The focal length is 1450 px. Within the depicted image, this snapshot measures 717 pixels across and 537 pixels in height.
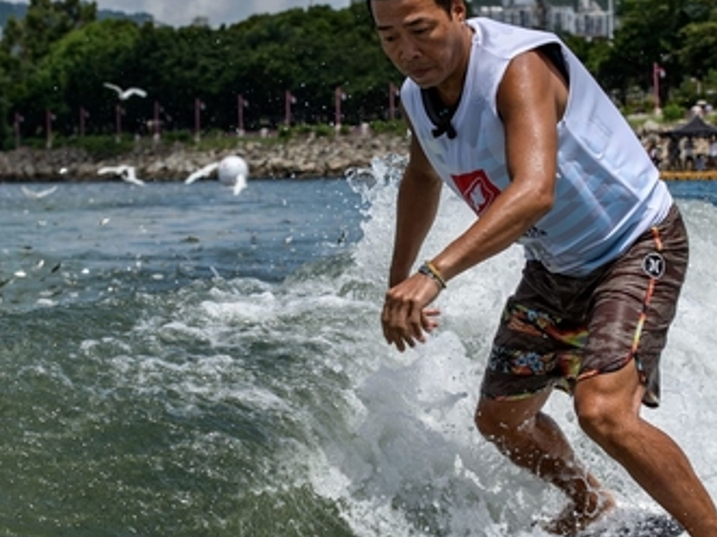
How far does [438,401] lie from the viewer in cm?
552

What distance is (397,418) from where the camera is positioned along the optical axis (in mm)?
5518

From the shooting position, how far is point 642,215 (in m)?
4.58

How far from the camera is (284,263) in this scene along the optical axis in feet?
49.9

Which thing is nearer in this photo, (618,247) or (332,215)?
(618,247)

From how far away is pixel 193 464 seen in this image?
525 centimetres

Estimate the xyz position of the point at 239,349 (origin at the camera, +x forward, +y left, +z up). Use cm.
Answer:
(778, 64, -44)

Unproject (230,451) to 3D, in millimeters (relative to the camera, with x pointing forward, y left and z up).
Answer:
(5478, 484, -693)

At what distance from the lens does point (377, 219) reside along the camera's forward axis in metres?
11.6

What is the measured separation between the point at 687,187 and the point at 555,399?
3915 centimetres

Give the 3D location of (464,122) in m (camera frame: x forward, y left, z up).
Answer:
(4.30, -0.31, 0.43)

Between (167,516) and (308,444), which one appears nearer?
(167,516)

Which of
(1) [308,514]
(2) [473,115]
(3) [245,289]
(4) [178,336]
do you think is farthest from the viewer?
(3) [245,289]

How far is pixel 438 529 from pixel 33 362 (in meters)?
2.27

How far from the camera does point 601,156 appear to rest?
444 cm

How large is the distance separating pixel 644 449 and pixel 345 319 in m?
4.60

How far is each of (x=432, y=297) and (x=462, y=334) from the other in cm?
479

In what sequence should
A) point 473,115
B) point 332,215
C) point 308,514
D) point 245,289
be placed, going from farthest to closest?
point 332,215 > point 245,289 > point 308,514 > point 473,115

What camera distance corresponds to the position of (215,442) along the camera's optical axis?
557cm

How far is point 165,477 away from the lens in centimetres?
507

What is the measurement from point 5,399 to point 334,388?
163cm

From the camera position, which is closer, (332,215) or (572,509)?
(572,509)

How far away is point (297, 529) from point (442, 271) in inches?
54.0
